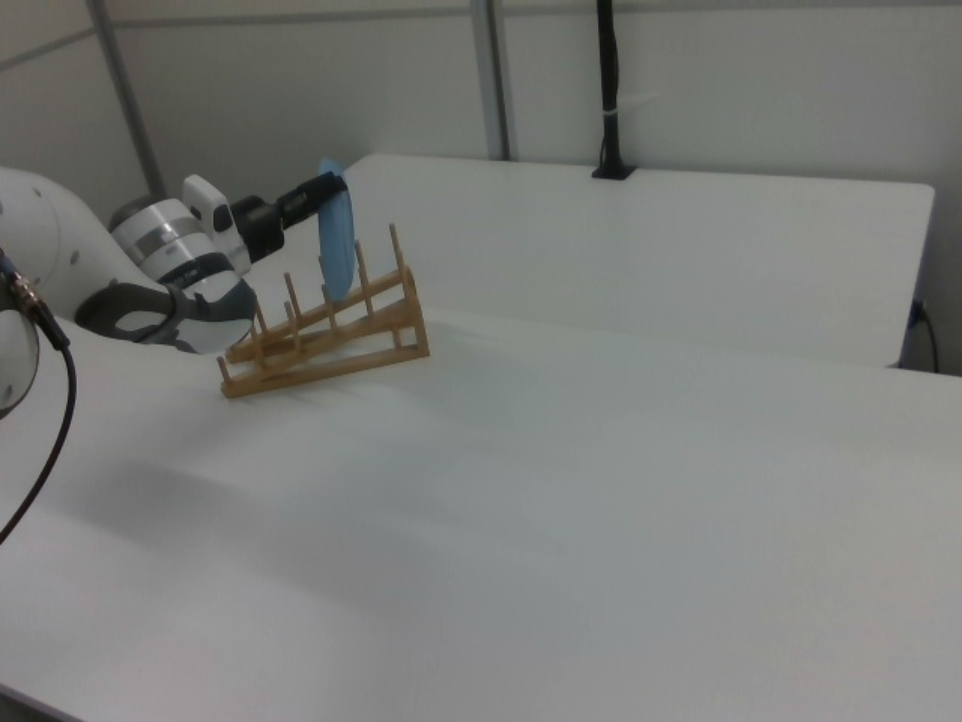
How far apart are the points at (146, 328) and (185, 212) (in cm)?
17.8
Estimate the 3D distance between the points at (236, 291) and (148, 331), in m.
0.124
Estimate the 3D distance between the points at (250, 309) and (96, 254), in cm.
23.0
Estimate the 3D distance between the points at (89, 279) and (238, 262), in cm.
32.3
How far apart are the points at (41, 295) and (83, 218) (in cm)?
7.4
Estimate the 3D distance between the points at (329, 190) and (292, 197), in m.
0.067
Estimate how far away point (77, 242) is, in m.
0.766
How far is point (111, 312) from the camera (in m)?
0.817
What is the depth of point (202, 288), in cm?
95.7
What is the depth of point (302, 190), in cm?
112.4
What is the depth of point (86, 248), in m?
0.776
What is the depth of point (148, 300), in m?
0.840
